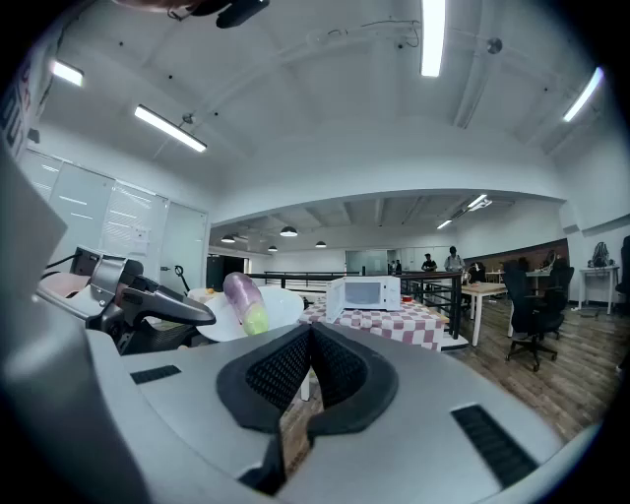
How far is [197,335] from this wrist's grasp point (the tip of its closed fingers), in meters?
0.148

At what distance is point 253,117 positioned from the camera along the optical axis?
2.108 metres

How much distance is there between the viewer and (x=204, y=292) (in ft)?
5.117

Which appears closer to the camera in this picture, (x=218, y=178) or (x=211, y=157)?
(x=211, y=157)

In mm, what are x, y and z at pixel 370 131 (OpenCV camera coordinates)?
(1009, -2058, 2108)

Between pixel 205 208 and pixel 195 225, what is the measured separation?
1.594 ft

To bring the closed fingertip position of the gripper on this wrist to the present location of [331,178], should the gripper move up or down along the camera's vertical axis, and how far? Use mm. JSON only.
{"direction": "up", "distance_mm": 1185}

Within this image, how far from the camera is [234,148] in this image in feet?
8.584

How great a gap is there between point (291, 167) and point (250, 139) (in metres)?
1.242

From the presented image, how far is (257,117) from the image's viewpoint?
2.125 meters

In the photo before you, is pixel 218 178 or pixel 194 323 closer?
pixel 194 323

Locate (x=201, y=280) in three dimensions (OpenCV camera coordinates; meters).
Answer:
(-2.518, 0.706, 2.857)

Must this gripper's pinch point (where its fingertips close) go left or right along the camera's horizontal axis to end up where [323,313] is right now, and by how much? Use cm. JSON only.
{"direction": "right", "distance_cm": 8.4}

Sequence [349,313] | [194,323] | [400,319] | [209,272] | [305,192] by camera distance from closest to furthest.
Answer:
[194,323] < [400,319] < [349,313] < [209,272] < [305,192]

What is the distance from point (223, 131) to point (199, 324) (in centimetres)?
352.7

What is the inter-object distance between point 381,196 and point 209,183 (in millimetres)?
3767

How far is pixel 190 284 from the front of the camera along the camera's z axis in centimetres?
262.1

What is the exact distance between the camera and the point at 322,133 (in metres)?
2.450

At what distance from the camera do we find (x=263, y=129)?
241.3 cm

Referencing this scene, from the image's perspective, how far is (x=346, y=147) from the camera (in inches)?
88.22

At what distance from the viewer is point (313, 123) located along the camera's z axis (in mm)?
2404

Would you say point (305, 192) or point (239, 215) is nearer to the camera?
point (305, 192)

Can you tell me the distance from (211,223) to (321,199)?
2.766 metres

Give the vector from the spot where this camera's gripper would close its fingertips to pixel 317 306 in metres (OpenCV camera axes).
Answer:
(0.046, 0.453, 1.140)

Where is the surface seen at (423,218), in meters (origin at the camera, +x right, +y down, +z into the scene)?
(4.370, -1.216, 5.014)

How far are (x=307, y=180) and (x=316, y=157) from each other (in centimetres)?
50.8

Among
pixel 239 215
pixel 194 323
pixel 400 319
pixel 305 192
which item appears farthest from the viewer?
pixel 239 215
